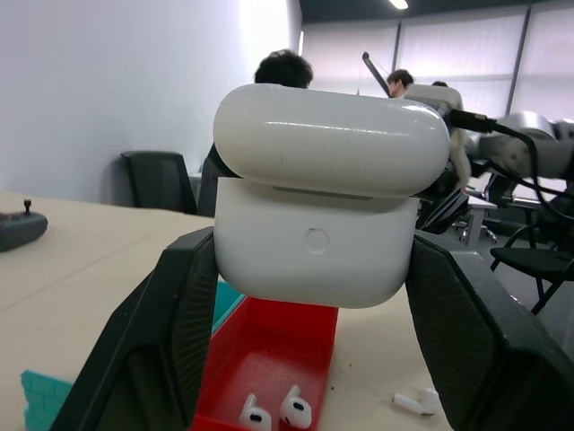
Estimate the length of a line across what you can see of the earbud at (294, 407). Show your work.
Physical size ≈ 1.9 cm
Edge pixels: (281, 407), (310, 407)
Size in pixels = 310 - 281 = 29 px
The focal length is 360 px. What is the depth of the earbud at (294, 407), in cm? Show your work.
Distance from the camera = focal length * physical size / size in pixels = 360 * 1.9 / 29 = 23.6 cm
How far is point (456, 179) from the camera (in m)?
0.353
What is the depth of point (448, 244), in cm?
8.5
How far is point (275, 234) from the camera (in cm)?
8.7
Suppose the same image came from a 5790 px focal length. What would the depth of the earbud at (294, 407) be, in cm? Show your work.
Distance from the camera = focal length * physical size / size in pixels = 5790 * 1.9 / 29 = 379.3 cm
